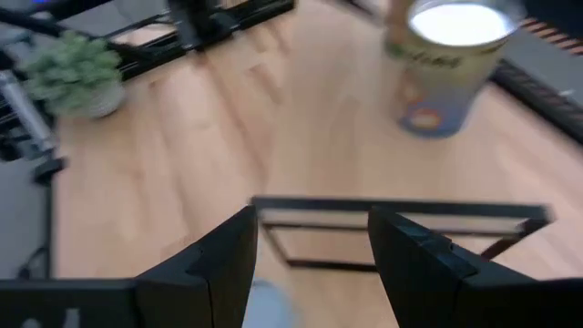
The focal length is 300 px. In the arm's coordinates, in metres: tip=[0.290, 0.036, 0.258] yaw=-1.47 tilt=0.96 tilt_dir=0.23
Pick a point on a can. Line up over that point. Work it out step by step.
Can: at (453, 63)
Spot straight below the gripper: (342, 315)
Gap right in the image ≈ 0.095 m
Gap up in the image ≈ 0.126 m
Image right, in the arm's axes = (cos(yaw), sin(yaw)) = (cos(-1.47), sin(-1.47)) = (0.101, -0.995)
Image up, in the arm's axes = (-sin(yaw), cos(yaw)) = (0.995, 0.101)
Move = gap right · image right + gap up · image up = 0.095 · (0.101, -0.995) + 0.126 · (0.995, 0.101) = (0.135, -0.082) m
New position = tip + move = (0.290, 0.036) + (0.135, -0.082) = (0.425, -0.046) m
Distance to move = √(0.135² + (-0.082)²) = 0.158 m
Already lined up (within 0.02 m)? 0.158 ≥ 0.02, so no
